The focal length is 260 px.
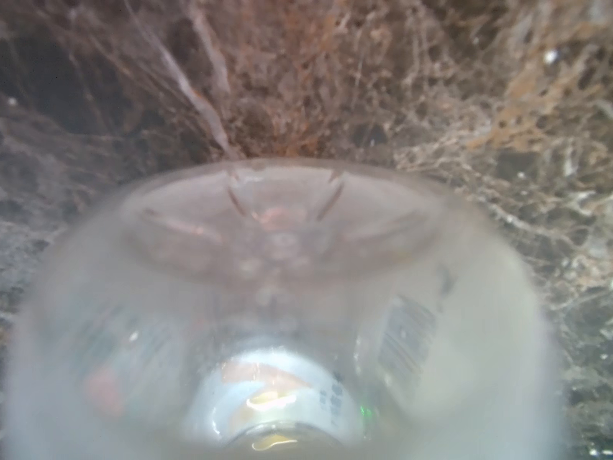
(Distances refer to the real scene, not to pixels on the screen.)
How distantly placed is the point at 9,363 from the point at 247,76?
12.1cm

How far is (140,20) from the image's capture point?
5.5 cm

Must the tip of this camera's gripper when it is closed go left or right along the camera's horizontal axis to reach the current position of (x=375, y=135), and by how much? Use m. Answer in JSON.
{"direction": "right", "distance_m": 0.029}

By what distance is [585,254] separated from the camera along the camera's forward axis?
102mm

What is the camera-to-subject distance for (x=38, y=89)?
0.056 m

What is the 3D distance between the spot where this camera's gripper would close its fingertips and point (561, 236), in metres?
0.107

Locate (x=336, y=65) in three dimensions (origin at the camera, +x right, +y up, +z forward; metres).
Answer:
(0.008, 0.039, 0.066)

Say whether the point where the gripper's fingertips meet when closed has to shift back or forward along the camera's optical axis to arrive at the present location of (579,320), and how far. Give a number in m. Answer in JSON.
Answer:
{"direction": "forward", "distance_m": 0.020}

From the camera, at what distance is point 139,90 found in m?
0.060

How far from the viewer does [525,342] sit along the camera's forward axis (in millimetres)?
109

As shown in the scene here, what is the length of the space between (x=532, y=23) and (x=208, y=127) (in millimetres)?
87

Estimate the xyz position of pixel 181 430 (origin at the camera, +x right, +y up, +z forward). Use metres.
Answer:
(-0.039, -0.058, 0.079)

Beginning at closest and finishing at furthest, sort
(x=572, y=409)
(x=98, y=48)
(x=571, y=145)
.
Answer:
(x=98, y=48), (x=571, y=145), (x=572, y=409)

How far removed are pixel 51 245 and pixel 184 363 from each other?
52 millimetres

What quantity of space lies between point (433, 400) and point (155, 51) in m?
0.124

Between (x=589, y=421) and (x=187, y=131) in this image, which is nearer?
(x=187, y=131)

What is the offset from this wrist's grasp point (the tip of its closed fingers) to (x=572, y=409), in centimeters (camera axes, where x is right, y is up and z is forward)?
(13.4, -3.0, 4.1)

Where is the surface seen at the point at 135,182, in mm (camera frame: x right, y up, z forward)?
(-48, 12, 68)

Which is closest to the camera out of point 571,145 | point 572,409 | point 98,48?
point 98,48

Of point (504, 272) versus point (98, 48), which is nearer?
point (98, 48)

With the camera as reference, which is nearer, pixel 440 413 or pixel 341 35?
pixel 341 35

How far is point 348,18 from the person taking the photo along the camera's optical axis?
6.3 centimetres

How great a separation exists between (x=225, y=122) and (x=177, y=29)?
22 millimetres

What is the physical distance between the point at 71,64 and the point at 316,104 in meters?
0.061

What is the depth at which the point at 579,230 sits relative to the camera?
98 mm

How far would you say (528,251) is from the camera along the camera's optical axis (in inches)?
3.85

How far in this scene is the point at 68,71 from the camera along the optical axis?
5.6cm
